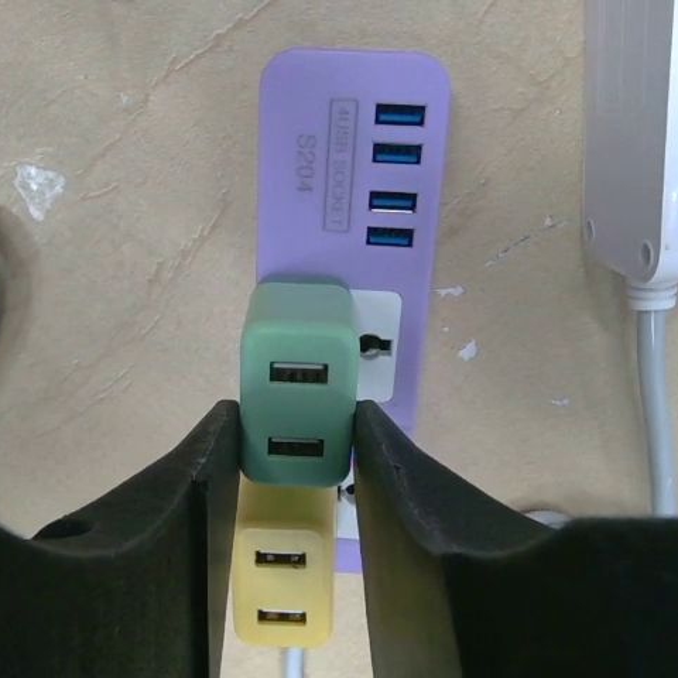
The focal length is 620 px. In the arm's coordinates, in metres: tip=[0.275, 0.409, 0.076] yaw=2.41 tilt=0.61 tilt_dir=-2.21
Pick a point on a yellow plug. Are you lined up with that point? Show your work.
Yellow plug: at (281, 568)
Going straight down, the gripper lands at: (297, 411)
Offset right in the picture ≈ -0.003 m
Offset up in the picture ≈ -0.036 m
Picture right, in the arm's axes = (cos(yaw), sin(yaw)) = (cos(2.41), sin(2.41)) = (-0.744, 0.668)
Picture up, in the arm's axes = (-sin(yaw), cos(yaw)) = (-0.668, -0.744)
Move = offset right * picture right + offset up * picture up = -0.003 * (-0.744, 0.668) + (-0.036) * (-0.668, -0.744) = (0.026, 0.025) m
Target = tip + move = (0.275, 0.409) + (0.026, 0.025) = (0.301, 0.434) m
Length of the move = sqrt(0.026^2 + 0.025^2) = 0.036 m
Lined up (within 0.02 m)? 0.036 >= 0.02, so no
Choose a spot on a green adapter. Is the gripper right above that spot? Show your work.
Green adapter: at (298, 352)
Going straight down, the gripper lands at: (297, 411)
Offset right in the picture ≈ 0.001 m
Offset up in the picture ≈ 0.020 m
Picture right, in the arm's axes = (cos(yaw), sin(yaw)) = (cos(2.41), sin(2.41)) = (-0.744, 0.668)
Picture up, in the arm's axes = (-sin(yaw), cos(yaw)) = (-0.668, -0.744)
Move = offset right * picture right + offset up * picture up = 0.001 * (-0.744, 0.668) + 0.020 * (-0.668, -0.744) = (-0.014, -0.014) m
Target = tip + move = (0.275, 0.409) + (-0.014, -0.014) = (0.261, 0.395) m
Length of the move = sqrt((-0.014)^2 + (-0.014)^2) = 0.01980 m
Lined up (within 0.02 m)? 0.01980 < 0.02, so yes
